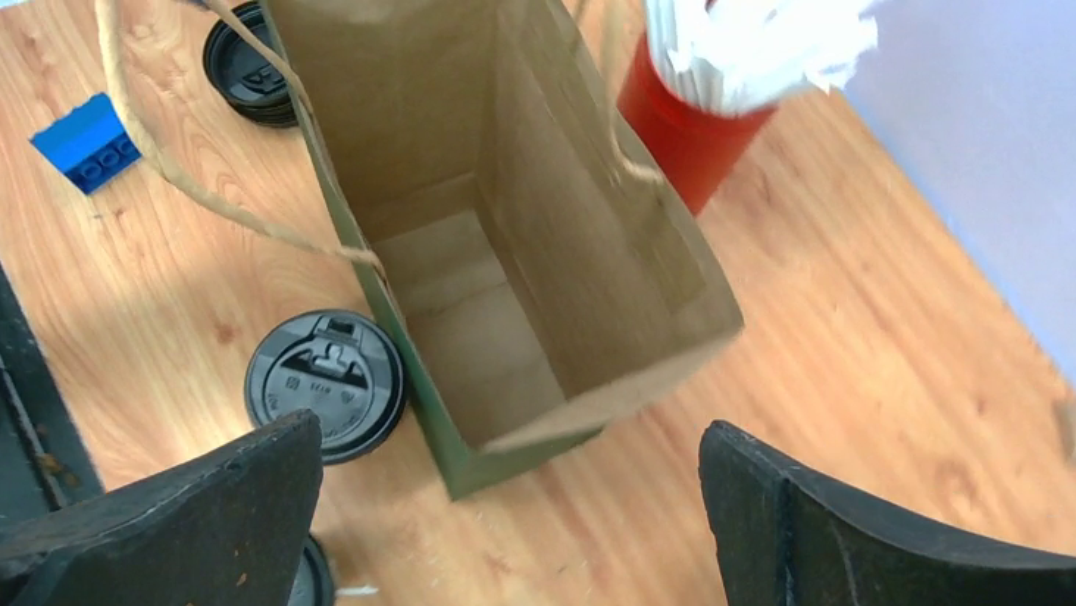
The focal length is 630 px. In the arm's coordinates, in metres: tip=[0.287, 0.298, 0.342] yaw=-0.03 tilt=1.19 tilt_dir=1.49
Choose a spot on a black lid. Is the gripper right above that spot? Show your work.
Black lid: at (327, 361)
Where the gripper would land: (469, 511)
Gap right in the picture ≈ -0.086 m
Gap up in the picture ≈ 0.074 m
Picture right, in the arm's axes = (cos(yaw), sin(yaw)) = (cos(-0.03), sin(-0.03)) = (1.000, -0.030)
Picture up, in the arm's axes = (-sin(yaw), cos(yaw)) = (0.030, 1.000)
Move = gap right · picture right + gap up · picture up = -0.086 · (1.000, -0.030) + 0.074 · (0.030, 1.000) = (-0.084, 0.077) m
Goal = tip + move = (0.287, 0.298) + (-0.084, 0.077) = (0.203, 0.375) m
Distance to move = √((-0.084)² + 0.077²) = 0.114 m
Lined up (within 0.02 m)? 0.114 ≥ 0.02, so no
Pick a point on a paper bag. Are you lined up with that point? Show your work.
Paper bag: at (560, 308)
Where the gripper would land: (469, 511)
Gap right in the picture ≈ 0.052 m
Gap up in the picture ≈ 0.123 m
Picture right, in the arm's axes = (cos(yaw), sin(yaw)) = (cos(-0.03), sin(-0.03)) = (1.000, -0.030)
Picture up, in the arm's axes = (-sin(yaw), cos(yaw)) = (0.030, 1.000)
Move = gap right · picture right + gap up · picture up = 0.052 · (1.000, -0.030) + 0.123 · (0.030, 1.000) = (0.056, 0.121) m
Goal = tip + move = (0.287, 0.298) + (0.056, 0.121) = (0.343, 0.419) m
Distance to move = √(0.056² + 0.121²) = 0.133 m
Lined up (within 0.02 m)? 0.133 ≥ 0.02, so no
